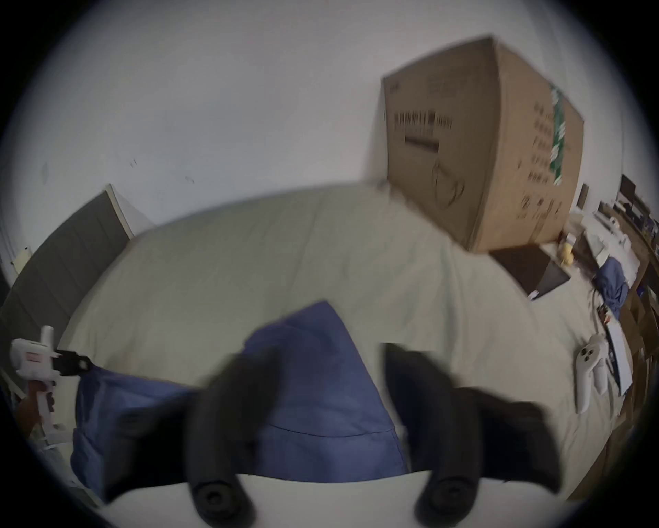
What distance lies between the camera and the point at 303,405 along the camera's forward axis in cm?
18.3

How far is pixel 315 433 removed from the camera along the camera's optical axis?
15.8 centimetres

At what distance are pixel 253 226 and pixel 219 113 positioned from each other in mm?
553

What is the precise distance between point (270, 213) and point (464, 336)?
61.0 cm

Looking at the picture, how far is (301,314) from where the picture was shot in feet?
0.95

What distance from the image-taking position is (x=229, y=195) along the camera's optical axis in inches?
31.46

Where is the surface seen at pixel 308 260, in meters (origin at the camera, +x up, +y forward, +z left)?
(0.009, 0.400, 0.042)

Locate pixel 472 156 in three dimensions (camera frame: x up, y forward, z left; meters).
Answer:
(0.226, 0.296, -0.301)

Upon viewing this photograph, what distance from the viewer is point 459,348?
0.22 metres

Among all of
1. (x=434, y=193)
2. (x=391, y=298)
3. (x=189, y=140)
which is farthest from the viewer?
(x=189, y=140)

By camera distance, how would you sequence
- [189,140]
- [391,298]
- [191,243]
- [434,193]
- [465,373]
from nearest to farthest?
[465,373] < [391,298] < [434,193] < [191,243] < [189,140]

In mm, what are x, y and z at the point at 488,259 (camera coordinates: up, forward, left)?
(12, 350, -365)

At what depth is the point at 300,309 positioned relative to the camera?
302 millimetres

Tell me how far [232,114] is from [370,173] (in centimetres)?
66.5

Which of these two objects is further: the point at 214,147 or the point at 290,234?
the point at 214,147

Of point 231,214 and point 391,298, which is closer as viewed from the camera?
point 391,298

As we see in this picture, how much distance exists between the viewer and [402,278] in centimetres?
33.4

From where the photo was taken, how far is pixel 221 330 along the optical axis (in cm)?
27.6

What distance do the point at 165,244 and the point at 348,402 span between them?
2.595ft

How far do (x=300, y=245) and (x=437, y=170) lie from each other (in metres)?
0.42

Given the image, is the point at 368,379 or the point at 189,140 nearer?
the point at 368,379

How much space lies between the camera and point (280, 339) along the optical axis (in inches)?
10.07

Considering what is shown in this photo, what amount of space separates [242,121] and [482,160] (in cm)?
83.2
